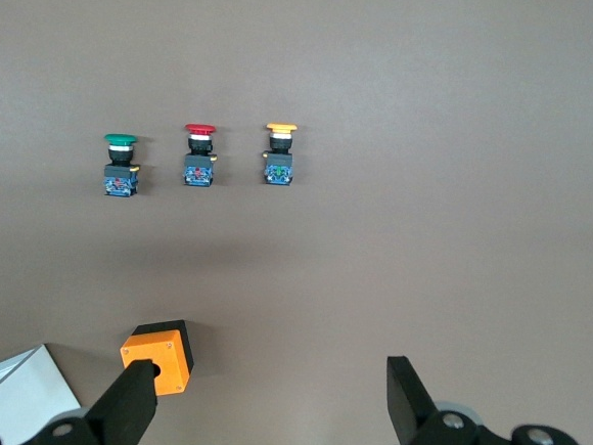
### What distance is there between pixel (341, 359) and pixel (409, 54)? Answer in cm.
44.2 centimetres

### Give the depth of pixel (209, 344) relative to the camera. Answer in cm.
58.9 centimetres

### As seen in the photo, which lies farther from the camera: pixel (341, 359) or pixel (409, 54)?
pixel (341, 359)

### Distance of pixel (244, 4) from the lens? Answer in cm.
48.8 centimetres

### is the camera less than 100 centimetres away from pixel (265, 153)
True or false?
true

